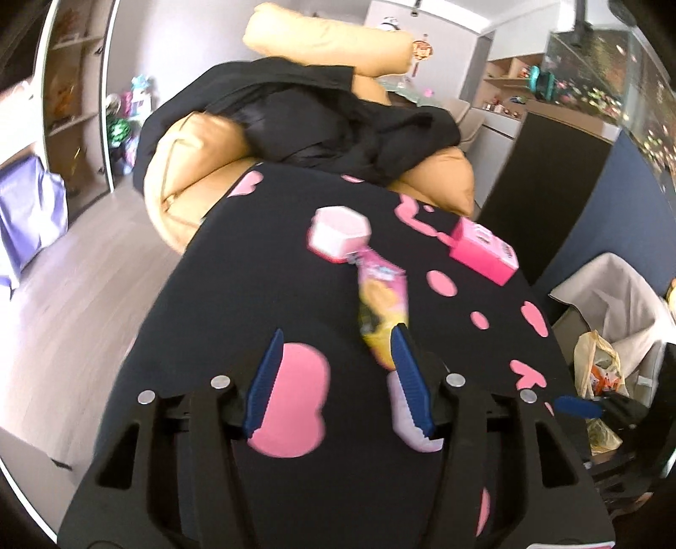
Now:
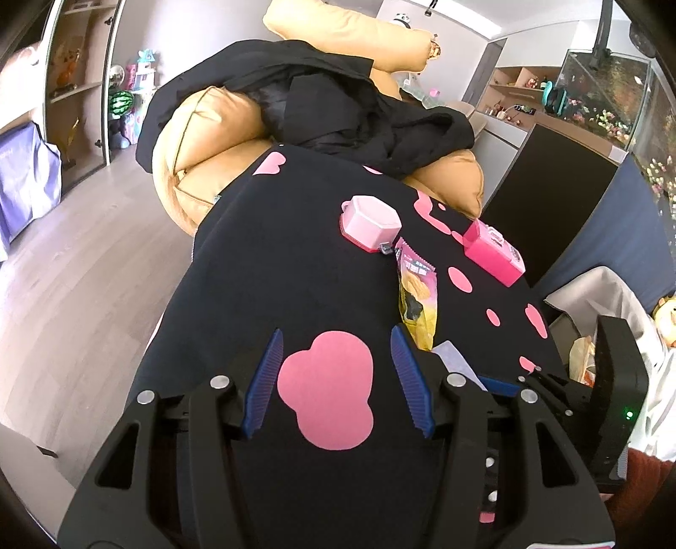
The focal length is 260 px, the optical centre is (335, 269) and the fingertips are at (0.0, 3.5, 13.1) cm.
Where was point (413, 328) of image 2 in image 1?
[373, 341]
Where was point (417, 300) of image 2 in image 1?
[381, 309]
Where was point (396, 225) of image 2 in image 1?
[364, 233]
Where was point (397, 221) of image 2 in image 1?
[367, 228]
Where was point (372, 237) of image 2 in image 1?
[336, 247]
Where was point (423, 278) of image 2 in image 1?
[390, 284]
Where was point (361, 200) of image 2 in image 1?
[327, 212]
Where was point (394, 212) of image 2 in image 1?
[364, 219]
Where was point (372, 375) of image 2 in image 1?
[329, 387]
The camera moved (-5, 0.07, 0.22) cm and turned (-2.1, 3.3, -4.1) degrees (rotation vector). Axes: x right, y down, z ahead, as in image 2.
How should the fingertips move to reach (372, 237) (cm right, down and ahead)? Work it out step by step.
Same point in image 1: (336, 247)
Lens distortion: small
Without the rotation = (336, 247) rotated by (2.1, -3.3, 4.1) degrees = (323, 237)
Shift in x = 323 - 372 = -49 px
Pixels from centre = 323 - 335 = -12 px
Depth = (focal length * move right - pixels from centre * move ahead) / shift = (260 * (-5) - (-12) * 0.22) / (-49) = (-1300 - (-2.64)) / (-49) = -1297.36 / (-49) = 26.5 cm
Right of the camera = (x - centre x) * depth / focal length = (372 - 335) * 26.5 / 260 = 3.8 cm
Down from the camera = (y - centre y) * depth / focal length = (237 - 269) * 26.5 / 260 = -3.3 cm
From the fingertips = (right, down, depth) - fingertips = (3.8, -3.3, 26.5) - (0.0, 3.5, 13.1) = (3.8, -6.8, 13.4) cm
Would closing now pinch that exact spot? no
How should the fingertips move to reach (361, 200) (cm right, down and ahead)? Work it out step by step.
Same point in image 1: (327, 212)
Lens distortion: small
Without the rotation = (327, 212) rotated by (2.1, -3.3, 4.1) degrees = (316, 201)
Shift in x = 316 - 361 = -45 px
Pixels from centre = 316 - 335 = -19 px
Depth = (focal length * move right - pixels from centre * move ahead) / shift = (260 * (-5) - (-19) * 0.22) / (-45) = (-1300 - (-4.18)) / (-45) = -1295.82 / (-45) = 28.8 cm
Right of the camera ≈ 2.9 cm
Down from the camera ≈ -7.9 cm
From the fingertips = (right, down, depth) - fingertips = (2.9, -7.9, 28.8) - (0.0, 3.5, 13.1) = (2.9, -11.4, 15.7) cm
Would closing now pinch that exact spot? no
